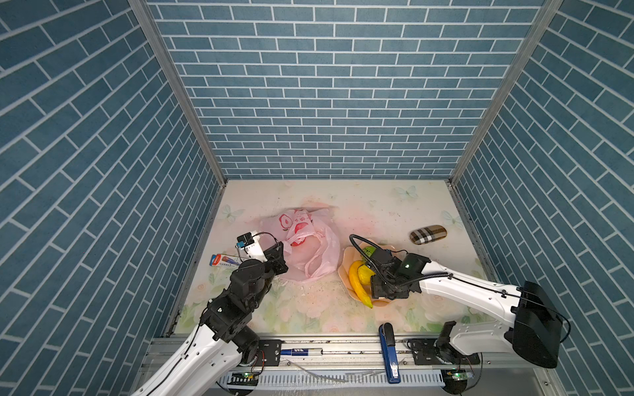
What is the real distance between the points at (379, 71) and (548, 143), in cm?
57.5
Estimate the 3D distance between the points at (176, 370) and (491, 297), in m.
0.61
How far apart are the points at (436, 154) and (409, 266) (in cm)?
75.7
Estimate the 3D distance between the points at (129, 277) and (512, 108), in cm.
136.3
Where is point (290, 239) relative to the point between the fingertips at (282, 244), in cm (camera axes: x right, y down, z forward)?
0.7, 0.3, 11.7
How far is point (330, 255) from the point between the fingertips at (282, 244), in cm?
19.1
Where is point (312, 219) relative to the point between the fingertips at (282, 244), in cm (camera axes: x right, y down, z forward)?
7.9, -6.2, 19.1
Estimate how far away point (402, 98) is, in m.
0.94
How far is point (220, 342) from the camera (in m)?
0.50
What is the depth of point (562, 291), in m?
0.69
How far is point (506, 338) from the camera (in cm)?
48.2
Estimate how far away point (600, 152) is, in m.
0.59
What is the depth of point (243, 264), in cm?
54.5
